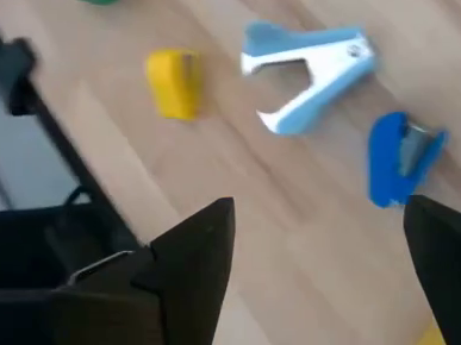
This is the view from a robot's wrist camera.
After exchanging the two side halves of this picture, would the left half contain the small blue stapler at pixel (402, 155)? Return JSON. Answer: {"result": "yes"}
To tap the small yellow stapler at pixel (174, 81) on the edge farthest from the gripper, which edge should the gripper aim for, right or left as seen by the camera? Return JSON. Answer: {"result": "left"}
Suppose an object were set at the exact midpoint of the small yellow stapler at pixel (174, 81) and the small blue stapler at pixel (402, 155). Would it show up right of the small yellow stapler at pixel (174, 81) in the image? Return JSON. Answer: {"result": "yes"}
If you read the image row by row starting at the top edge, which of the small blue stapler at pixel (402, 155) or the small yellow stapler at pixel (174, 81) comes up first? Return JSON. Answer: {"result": "the small yellow stapler"}
